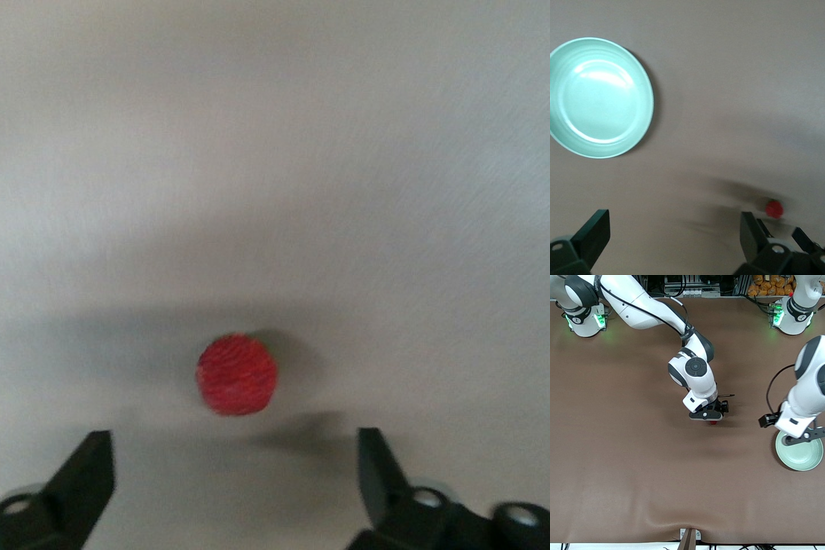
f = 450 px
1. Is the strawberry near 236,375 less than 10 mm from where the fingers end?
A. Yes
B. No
B
